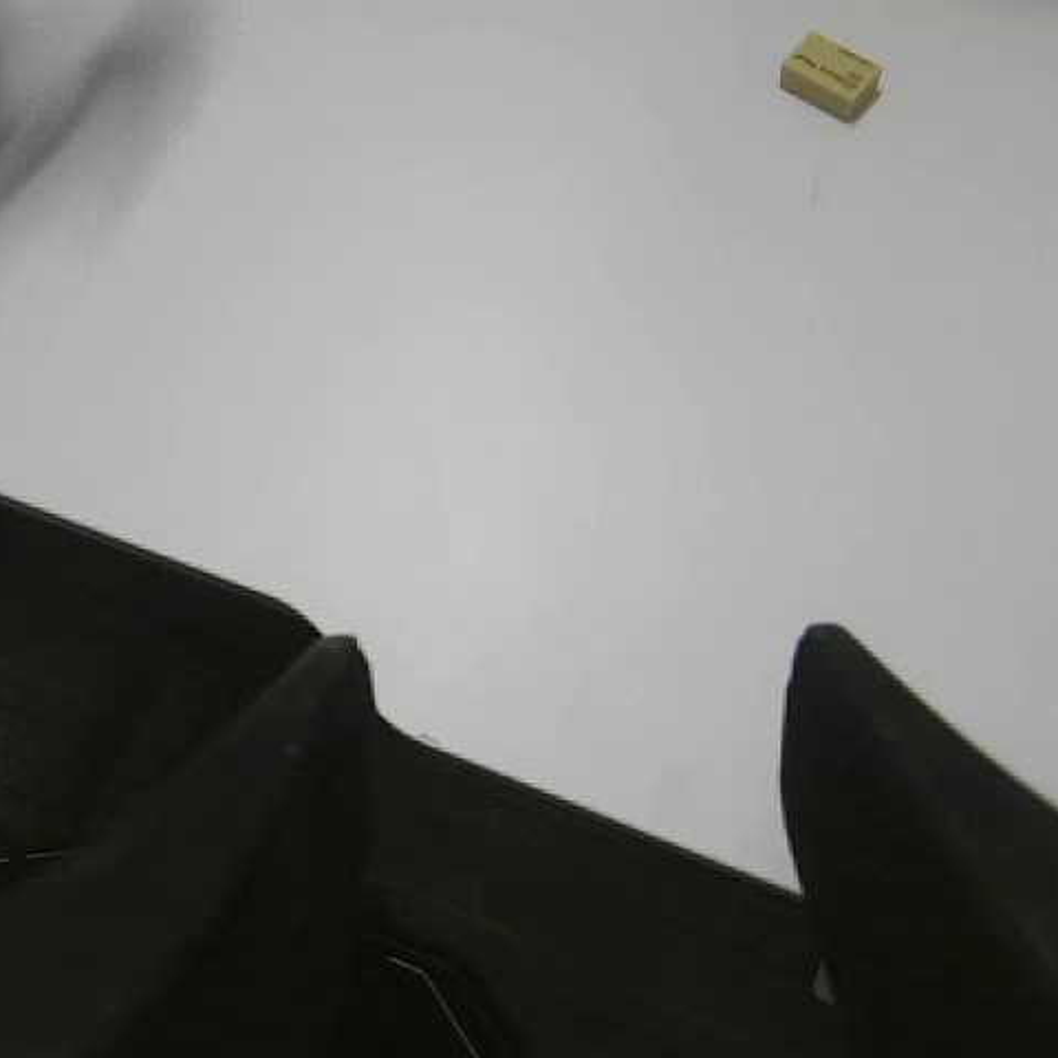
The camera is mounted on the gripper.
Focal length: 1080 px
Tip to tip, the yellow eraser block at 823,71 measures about 3.5 cm.
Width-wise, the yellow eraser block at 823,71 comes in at 2.2 cm.
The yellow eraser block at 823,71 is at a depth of 39.7 cm.
